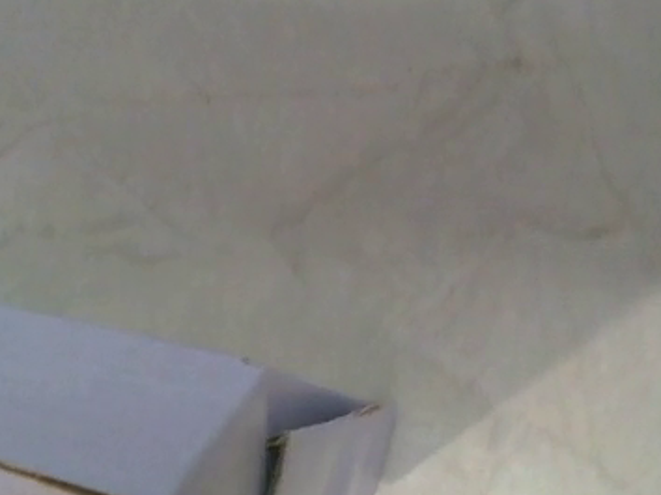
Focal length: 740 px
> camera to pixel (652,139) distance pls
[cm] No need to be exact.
Depth: 21 cm.
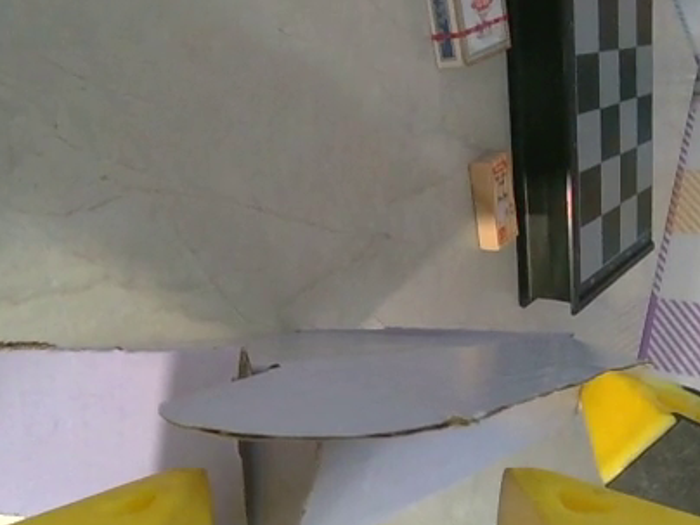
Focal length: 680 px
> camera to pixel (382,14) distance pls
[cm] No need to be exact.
Depth: 36 cm.
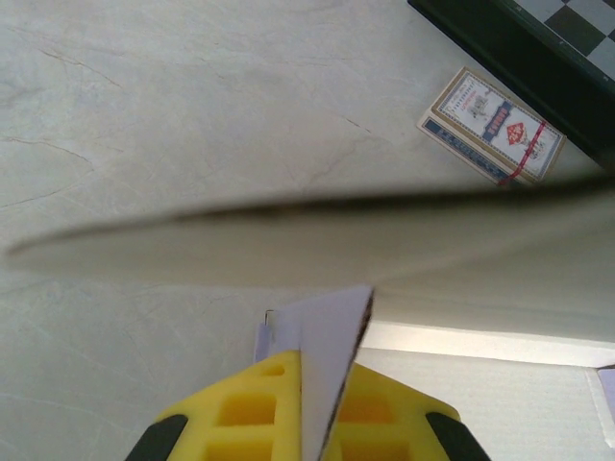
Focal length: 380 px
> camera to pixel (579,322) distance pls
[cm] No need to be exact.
Depth: 23 cm.
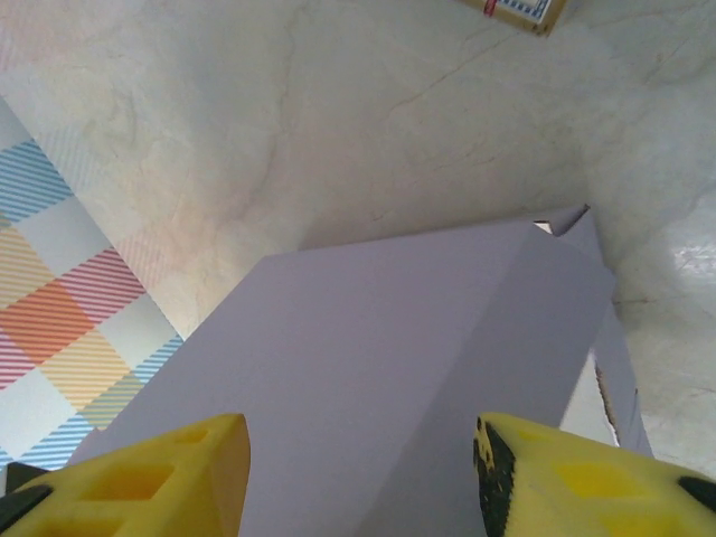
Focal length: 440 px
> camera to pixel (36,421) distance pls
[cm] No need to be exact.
Depth: 60 cm.
